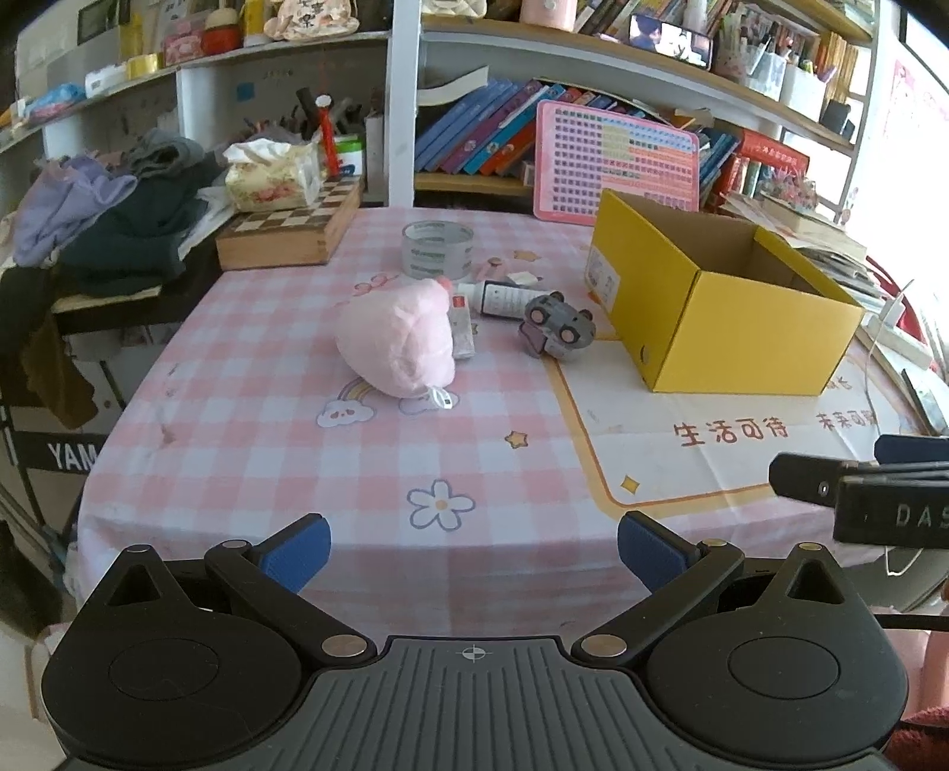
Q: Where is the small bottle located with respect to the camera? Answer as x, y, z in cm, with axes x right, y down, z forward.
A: (1.9, -10.5, 40.2)
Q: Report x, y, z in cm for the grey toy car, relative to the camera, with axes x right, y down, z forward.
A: (6.7, -6.8, 35.0)
